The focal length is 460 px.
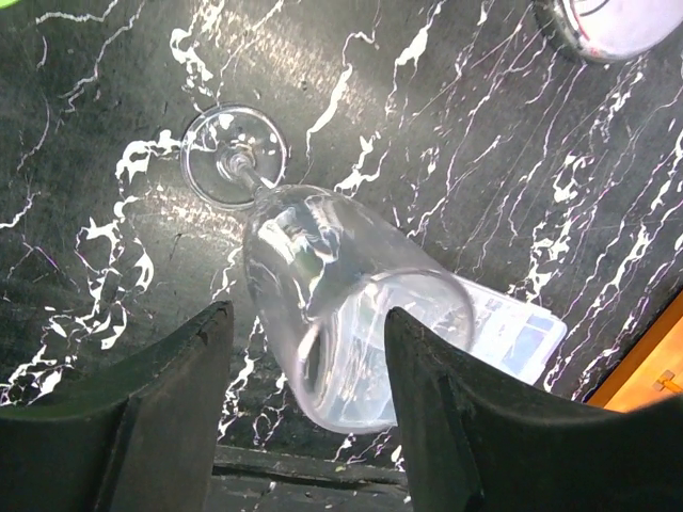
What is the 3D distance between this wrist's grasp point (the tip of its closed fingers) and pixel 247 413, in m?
0.27

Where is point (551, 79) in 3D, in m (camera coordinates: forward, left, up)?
(0.356, -0.158, 0.133)

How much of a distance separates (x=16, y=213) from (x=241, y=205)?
0.441 ft

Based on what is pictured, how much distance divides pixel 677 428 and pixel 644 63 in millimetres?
441

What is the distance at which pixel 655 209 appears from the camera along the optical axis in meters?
0.46

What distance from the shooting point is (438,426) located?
8.8cm

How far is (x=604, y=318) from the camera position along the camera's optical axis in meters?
0.50

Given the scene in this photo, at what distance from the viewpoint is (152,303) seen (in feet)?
1.03

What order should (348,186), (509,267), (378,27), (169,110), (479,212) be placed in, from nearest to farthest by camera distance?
(169,110)
(378,27)
(348,186)
(479,212)
(509,267)

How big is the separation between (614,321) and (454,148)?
0.985 ft

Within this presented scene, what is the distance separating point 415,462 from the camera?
0.11 metres

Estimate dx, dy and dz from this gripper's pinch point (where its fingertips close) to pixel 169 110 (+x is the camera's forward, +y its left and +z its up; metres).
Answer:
(0.120, 0.091, 0.106)

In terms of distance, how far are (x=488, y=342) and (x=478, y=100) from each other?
19.4 cm

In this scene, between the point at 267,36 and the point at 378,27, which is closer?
the point at 267,36

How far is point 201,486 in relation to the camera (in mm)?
107

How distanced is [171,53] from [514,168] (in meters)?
0.27

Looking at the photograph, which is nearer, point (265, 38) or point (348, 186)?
point (265, 38)

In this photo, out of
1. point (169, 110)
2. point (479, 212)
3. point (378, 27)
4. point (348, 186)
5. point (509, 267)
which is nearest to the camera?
point (169, 110)

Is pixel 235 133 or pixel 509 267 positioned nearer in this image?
pixel 235 133

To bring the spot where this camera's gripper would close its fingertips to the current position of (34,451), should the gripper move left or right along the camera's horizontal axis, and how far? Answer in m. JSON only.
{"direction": "left", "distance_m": 0.020}

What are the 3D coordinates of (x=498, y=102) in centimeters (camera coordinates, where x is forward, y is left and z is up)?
(34.8, -11.6, 11.3)

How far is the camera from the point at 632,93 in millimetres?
390

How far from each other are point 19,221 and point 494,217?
34.3 cm

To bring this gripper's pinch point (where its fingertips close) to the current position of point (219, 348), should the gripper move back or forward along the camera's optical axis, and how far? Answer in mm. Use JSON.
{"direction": "back", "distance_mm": 21}

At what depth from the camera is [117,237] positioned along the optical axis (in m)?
0.29

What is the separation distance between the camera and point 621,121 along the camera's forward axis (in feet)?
1.30

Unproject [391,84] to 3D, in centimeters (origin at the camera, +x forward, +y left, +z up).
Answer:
(31.3, -3.3, 11.5)
